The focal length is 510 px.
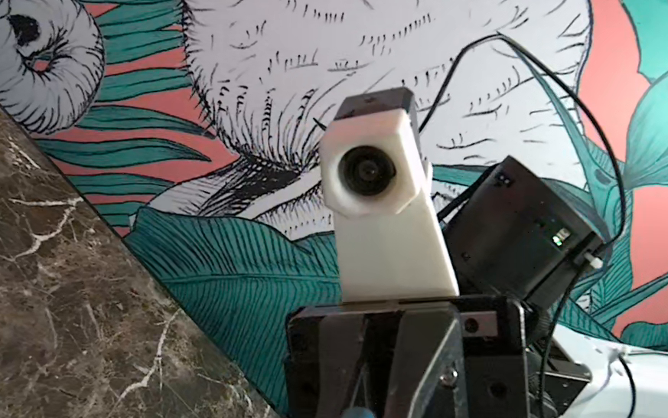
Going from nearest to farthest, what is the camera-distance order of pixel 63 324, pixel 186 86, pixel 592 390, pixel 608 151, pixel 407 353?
pixel 407 353
pixel 592 390
pixel 63 324
pixel 608 151
pixel 186 86

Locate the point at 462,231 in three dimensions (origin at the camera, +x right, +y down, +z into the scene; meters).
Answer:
(0.069, 0.013, 0.290)

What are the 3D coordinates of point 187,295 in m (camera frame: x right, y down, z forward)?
(-0.215, 0.120, 0.729)

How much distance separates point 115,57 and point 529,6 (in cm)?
51.6

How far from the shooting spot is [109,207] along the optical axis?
71.1 centimetres

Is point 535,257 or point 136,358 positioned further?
point 136,358

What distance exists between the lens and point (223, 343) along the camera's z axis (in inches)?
29.23

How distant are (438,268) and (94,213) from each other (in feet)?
1.741

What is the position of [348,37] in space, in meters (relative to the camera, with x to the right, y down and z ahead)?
(0.014, -0.194, 0.669)

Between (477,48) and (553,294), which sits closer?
(553,294)

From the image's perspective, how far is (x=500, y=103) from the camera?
676 millimetres

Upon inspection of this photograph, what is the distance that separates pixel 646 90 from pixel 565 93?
0.307ft

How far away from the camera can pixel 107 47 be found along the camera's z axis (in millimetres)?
678

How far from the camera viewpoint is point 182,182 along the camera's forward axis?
70.3 cm

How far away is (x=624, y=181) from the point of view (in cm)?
69.0

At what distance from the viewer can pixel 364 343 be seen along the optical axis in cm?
19.2

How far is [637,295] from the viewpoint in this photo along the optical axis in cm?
72.0

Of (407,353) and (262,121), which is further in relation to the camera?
(262,121)

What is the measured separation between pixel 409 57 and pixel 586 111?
8.42 inches

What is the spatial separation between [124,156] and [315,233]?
0.279 meters

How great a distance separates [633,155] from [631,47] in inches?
4.73

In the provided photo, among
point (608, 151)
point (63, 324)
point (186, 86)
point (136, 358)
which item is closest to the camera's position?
point (63, 324)

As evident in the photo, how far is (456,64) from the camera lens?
66.2 cm
